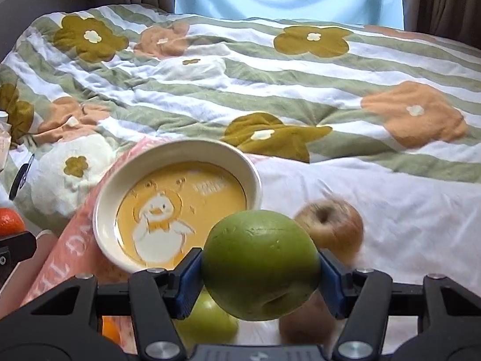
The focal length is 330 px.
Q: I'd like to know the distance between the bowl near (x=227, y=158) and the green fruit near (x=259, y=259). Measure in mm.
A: About 315 mm apart.
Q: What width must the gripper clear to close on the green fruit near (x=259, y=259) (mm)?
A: Approximately 45 mm.
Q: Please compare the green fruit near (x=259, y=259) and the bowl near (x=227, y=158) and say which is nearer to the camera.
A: The green fruit, it seems.
